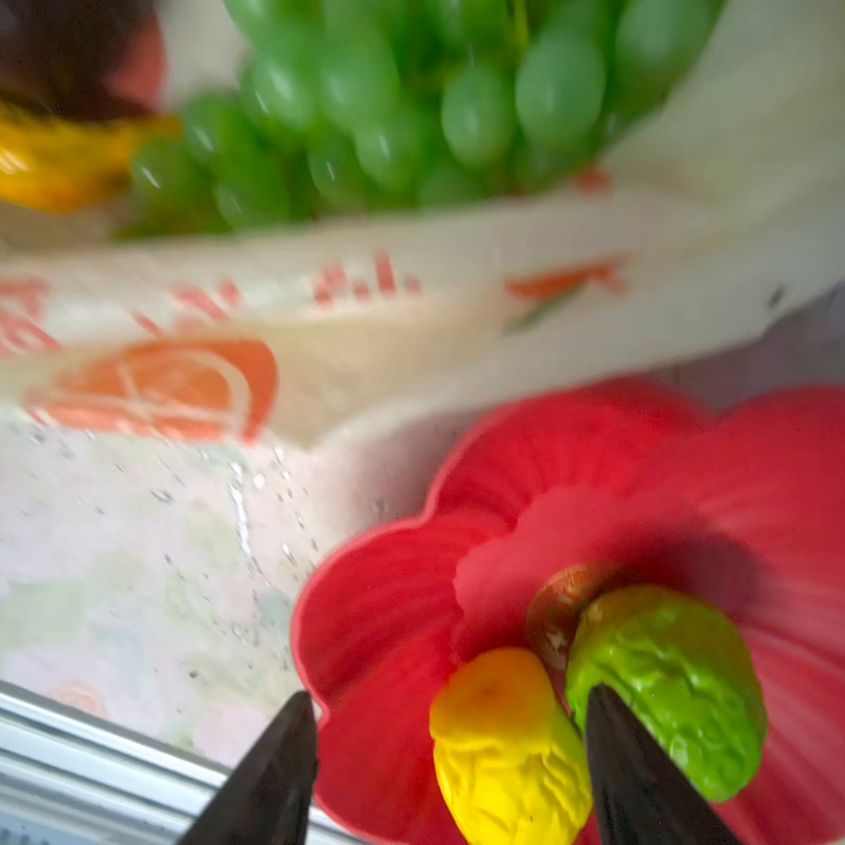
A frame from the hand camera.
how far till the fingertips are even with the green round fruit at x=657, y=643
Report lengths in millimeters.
64mm.
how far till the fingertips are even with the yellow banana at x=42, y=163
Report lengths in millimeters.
90mm.
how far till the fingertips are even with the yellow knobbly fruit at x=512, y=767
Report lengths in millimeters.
44mm.
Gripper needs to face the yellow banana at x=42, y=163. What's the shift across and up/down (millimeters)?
110mm left, then 93mm up.
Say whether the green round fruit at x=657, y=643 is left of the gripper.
No.
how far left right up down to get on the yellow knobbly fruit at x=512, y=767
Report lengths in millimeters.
26mm right, then 92mm down.
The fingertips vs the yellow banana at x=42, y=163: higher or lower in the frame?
Lower.
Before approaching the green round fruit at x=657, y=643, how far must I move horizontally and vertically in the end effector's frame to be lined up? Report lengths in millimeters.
80mm right, then 54mm down.
